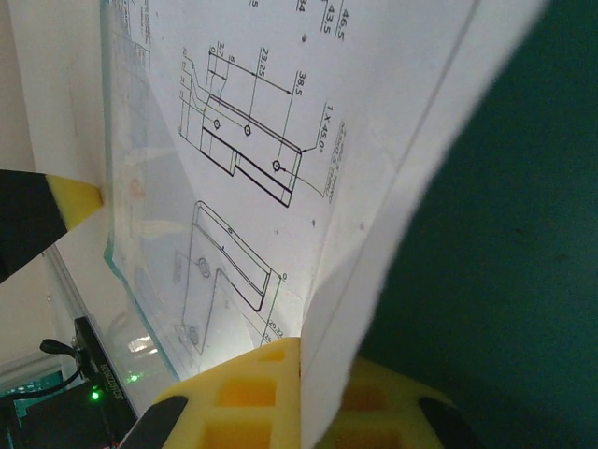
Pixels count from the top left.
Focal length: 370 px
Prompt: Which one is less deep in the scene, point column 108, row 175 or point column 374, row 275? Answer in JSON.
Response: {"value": "point column 374, row 275"}

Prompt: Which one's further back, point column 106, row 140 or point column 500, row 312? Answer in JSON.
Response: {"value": "point column 106, row 140"}

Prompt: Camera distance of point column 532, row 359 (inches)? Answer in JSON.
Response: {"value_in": 2.5}

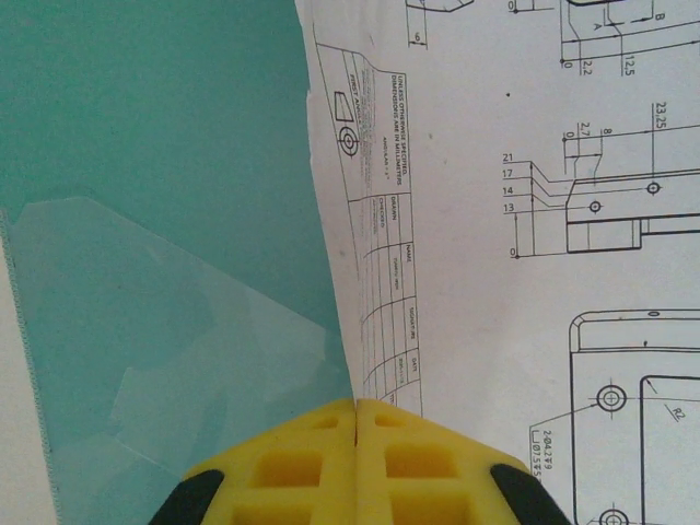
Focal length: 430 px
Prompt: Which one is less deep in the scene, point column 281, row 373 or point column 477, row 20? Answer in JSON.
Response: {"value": "point column 477, row 20"}

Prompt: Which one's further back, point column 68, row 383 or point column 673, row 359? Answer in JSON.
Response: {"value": "point column 68, row 383"}

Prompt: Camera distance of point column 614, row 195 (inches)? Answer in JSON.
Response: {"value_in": 4.8}

